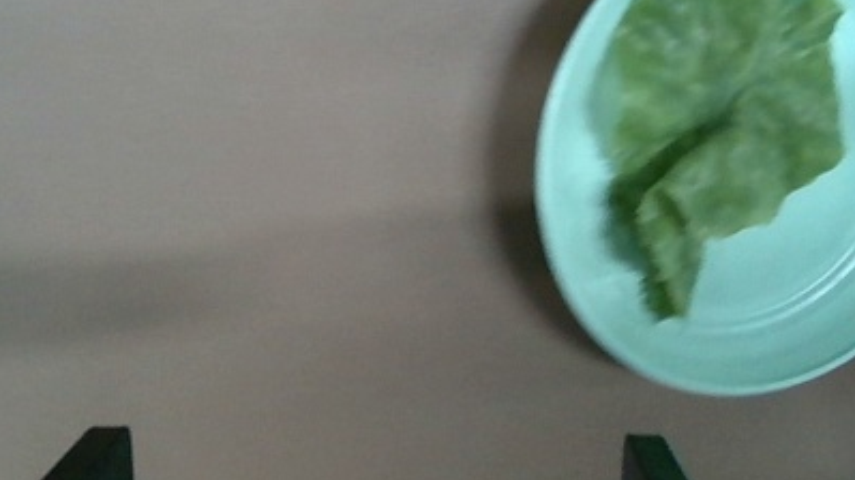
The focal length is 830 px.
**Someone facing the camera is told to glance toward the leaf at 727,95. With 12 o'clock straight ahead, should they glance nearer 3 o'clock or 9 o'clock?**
9 o'clock

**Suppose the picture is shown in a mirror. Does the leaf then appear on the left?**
yes

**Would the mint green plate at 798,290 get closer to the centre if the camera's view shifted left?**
no

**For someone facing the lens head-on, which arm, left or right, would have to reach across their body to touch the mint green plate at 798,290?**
right

